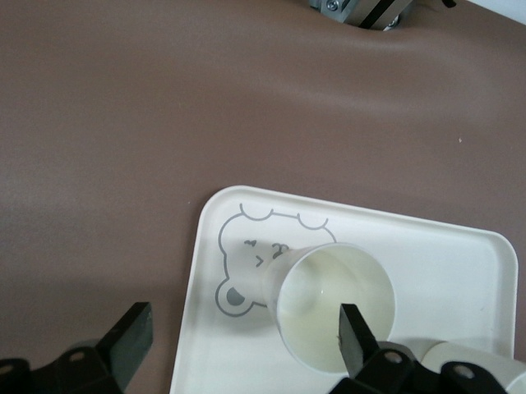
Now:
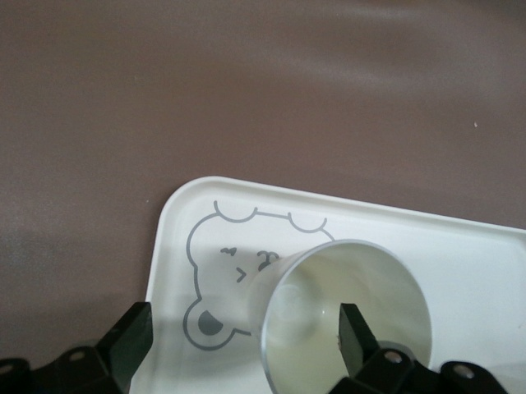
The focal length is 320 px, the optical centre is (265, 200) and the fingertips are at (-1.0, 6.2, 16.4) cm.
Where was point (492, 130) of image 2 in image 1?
[474, 144]
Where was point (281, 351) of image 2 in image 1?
[289, 320]
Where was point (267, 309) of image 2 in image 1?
[280, 288]
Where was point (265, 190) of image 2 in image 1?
[279, 196]
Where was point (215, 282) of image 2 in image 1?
[240, 266]
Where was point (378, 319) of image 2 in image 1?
[362, 298]
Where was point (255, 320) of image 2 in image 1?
[270, 296]
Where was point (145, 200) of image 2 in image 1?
[186, 202]
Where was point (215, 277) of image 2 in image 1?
[240, 262]
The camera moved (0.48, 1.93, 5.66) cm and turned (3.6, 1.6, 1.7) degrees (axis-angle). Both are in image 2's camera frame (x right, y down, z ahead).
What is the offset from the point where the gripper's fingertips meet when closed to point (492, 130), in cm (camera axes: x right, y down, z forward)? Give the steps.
In image 1: (474, 144)
Lens distortion: small
With the camera's turn undone = (474, 144) rotated by (-3.6, -1.6, -1.7) degrees = (458, 159)
Shift in x = 458 - 492 = -34 px
Pixels from centre = 458 - 265 = 193 px
Depth = (focal length * move right - pixels from centre * move ahead) / shift = (320 * 0.48 - 193 * 5.66) / (-34) = (153.6 - 1092.38) / (-34) = -938.78 / (-34) = 27.6 cm
Right of the camera ~ 19.9 cm
Down from the camera ~ -6.2 cm
From the fingertips = (right, down, depth) - fingertips = (19.9, -6.2, 27.6) - (-1.0, 6.2, 16.4) = (20.9, -12.4, 11.2) cm
Between the fingers? no
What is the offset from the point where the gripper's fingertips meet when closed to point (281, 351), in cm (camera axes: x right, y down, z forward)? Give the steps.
In image 1: (289, 320)
Lens distortion: small
With the camera's turn undone = (289, 320) rotated by (-3.6, -1.6, -1.7) degrees = (284, 343)
Shift in y = 343 - 351 = -8 px, too small to triangulate
Depth by eye ~ 19.5 cm
Right of the camera = (x - centre x) * depth / focal length = (281 - 265) * 19.5 / 320 = 1.0 cm
Down from the camera = (y - centre y) * depth / focal length = (351 - 200) * 19.5 / 320 = 9.2 cm
From the fingertips = (right, down, depth) - fingertips = (1.0, 9.2, 19.5) - (-1.0, 6.2, 16.4) = (2.0, 3.0, 3.1) cm
Between the fingers? no
